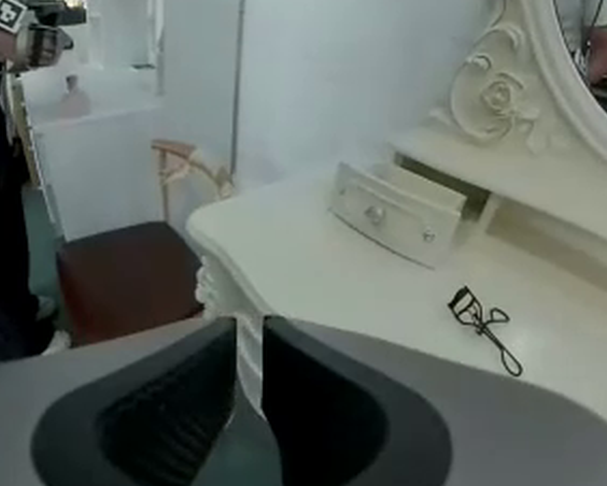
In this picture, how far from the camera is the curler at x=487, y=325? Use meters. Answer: around 0.345 meters
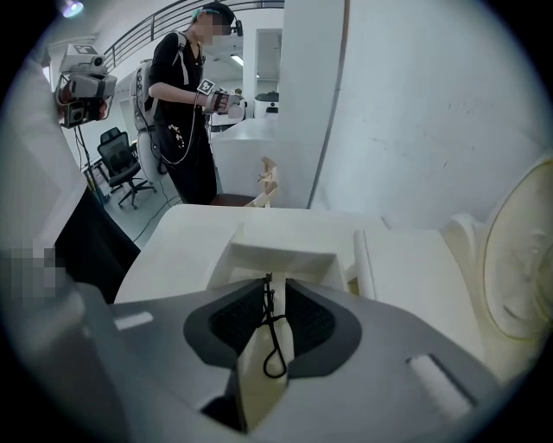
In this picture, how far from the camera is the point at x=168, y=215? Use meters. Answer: around 0.216 meters
